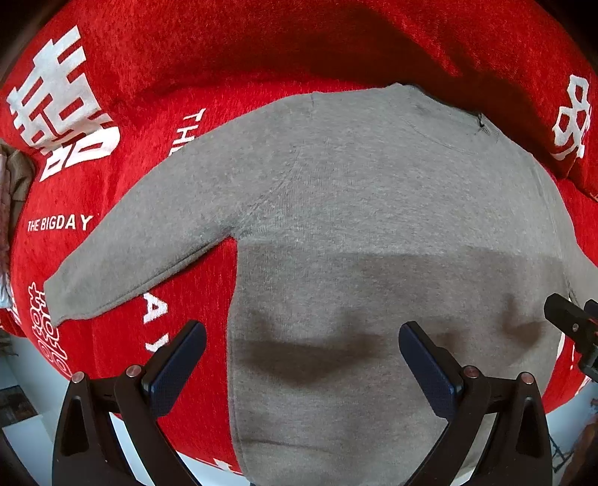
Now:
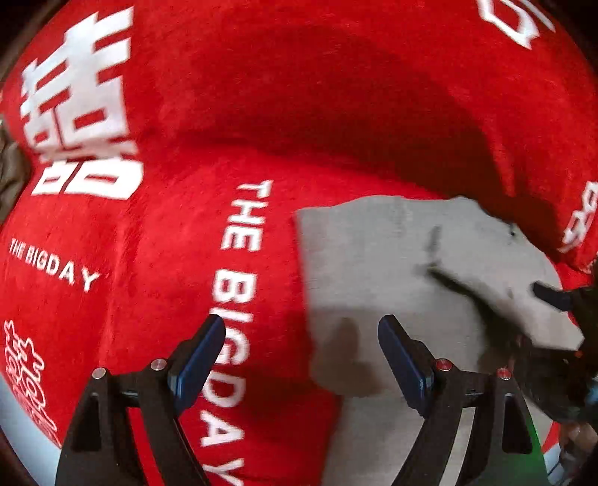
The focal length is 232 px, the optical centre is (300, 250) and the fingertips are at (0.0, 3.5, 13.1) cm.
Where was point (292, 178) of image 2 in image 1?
[219, 101]
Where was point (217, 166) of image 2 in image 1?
[170, 108]
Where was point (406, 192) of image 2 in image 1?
[327, 89]
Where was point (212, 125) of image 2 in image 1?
[156, 81]
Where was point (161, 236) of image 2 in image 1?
[131, 172]
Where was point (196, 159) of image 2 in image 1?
[155, 109]
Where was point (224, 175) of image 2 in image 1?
[173, 114]
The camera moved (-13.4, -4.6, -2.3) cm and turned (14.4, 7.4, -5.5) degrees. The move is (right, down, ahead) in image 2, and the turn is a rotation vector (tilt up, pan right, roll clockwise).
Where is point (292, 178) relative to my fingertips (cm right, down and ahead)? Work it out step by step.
In image 1: (219, 101)
Lens distortion: too large to triangulate
Estimated depth ≈ 26.8 cm
Right of the camera ≈ -1.0 cm
Down from the camera ≈ -8.6 cm
From the fingertips = (right, down, depth) - fingertips = (-1.0, -8.6, 26.8) - (0.0, 3.5, 13.1) = (-1.0, -12.1, 13.7) cm
Is that point where the fingertips would close? no
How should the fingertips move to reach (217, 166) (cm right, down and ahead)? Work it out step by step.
In image 1: (170, 108)
Lens distortion: too large to triangulate
Estimated depth ≈ 27.4 cm
Right of the camera ≈ -10.8 cm
Down from the camera ≈ -11.0 cm
From the fingertips = (right, down, depth) - fingertips = (-10.8, -11.0, 27.4) - (0.0, 3.5, 13.1) = (-10.8, -14.5, 14.3) cm
Is that point where the fingertips would close? no
